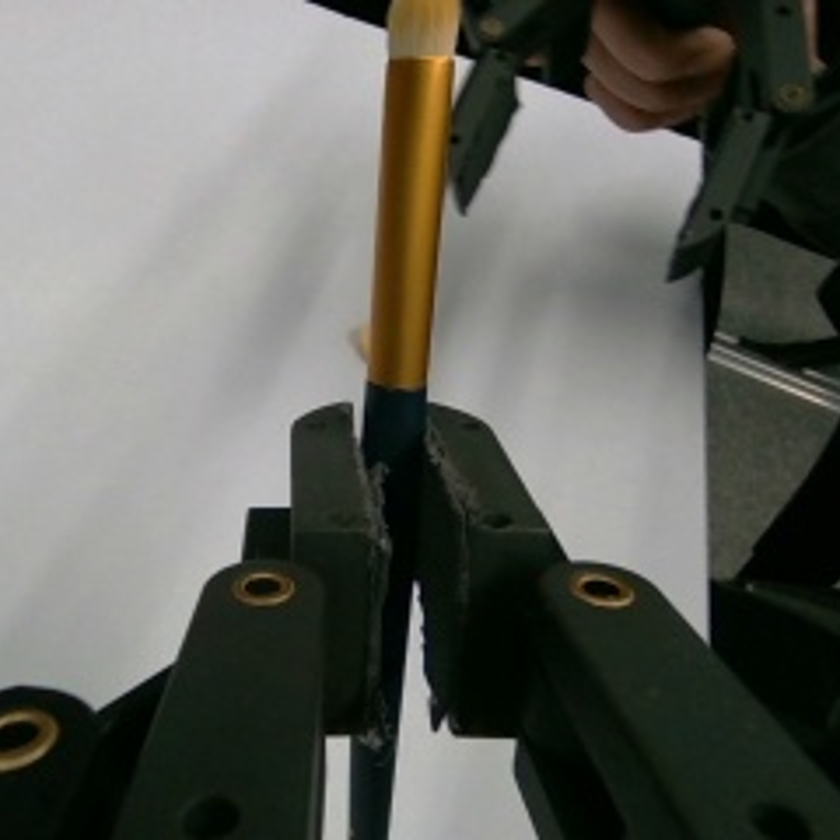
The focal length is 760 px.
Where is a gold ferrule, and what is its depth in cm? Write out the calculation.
Location: (418, 78)
Edge pixels: (399, 387), (420, 62)
Span in the image = √((420 - 399)² + (387 - 62)²) = 326 px
Real span ≈ 3.7 cm
Depth = focal length × real span / span in the image = 760 × 3.7 / 326 = 8.6 cm
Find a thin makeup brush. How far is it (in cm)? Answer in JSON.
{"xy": [397, 372], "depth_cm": 9.2}
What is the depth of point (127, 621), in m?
0.232
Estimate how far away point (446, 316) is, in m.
0.344
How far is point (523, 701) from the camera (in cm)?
7.7
